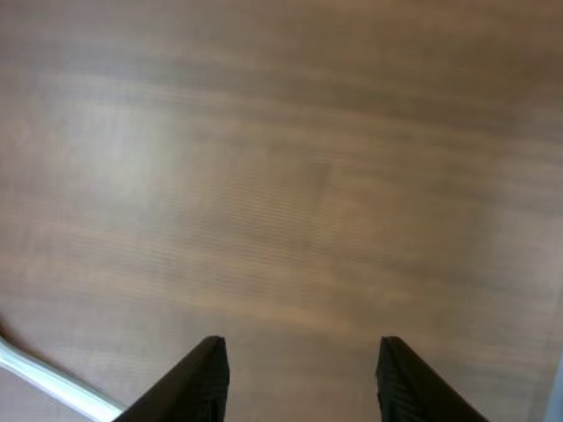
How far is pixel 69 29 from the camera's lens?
0.735 feet

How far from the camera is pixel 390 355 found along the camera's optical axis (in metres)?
0.082

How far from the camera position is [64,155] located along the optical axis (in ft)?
0.751

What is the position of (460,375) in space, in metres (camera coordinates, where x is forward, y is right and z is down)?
(0.245, 0.112, 0.103)

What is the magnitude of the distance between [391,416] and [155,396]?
0.048m

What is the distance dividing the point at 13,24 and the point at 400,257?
0.249m

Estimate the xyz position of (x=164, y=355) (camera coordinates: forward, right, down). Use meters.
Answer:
(0.239, -0.068, 0.084)

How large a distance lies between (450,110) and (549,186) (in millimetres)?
79

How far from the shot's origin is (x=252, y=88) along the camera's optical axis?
9.00 inches

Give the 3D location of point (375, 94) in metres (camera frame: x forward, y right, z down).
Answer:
(0.231, 0.054, -0.067)

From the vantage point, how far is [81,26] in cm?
22.4

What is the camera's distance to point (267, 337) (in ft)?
0.787

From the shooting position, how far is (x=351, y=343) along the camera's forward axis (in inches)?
9.51

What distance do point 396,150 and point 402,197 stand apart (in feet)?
0.092

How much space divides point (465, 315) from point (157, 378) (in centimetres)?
18.8

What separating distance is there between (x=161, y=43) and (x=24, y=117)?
85 mm

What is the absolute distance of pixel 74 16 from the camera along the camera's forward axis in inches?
8.80

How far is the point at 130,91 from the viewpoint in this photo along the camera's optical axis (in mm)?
227
